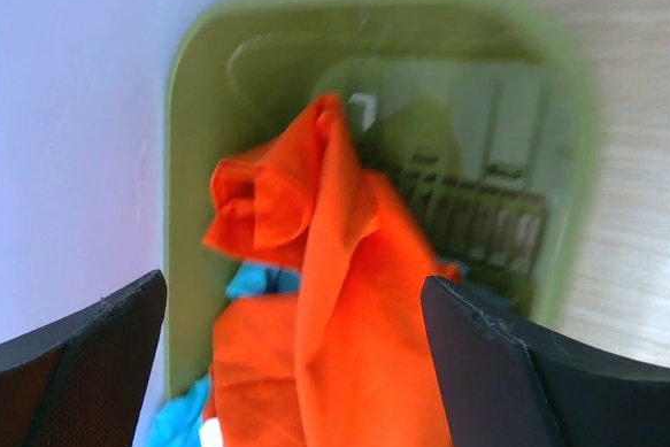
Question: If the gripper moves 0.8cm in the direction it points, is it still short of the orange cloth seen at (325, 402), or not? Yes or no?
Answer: yes

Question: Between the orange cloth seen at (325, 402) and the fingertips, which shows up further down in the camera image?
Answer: the orange cloth seen at (325, 402)

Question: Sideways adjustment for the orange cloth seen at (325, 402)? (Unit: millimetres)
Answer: 15mm right

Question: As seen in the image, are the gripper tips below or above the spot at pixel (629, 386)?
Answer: above

